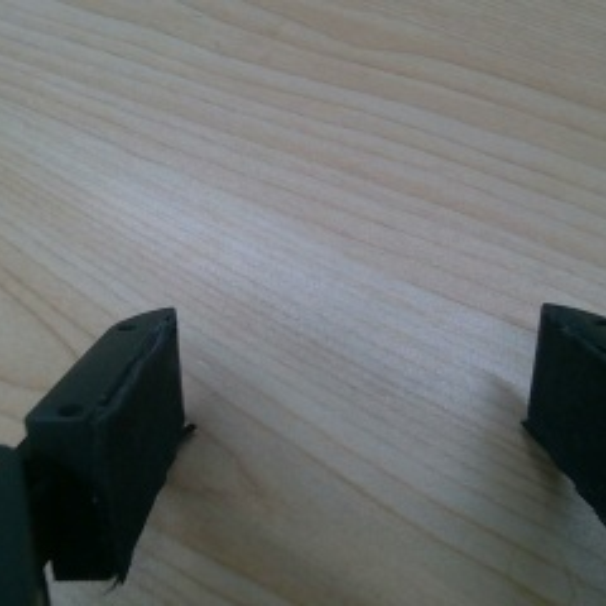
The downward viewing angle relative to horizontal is 60°.
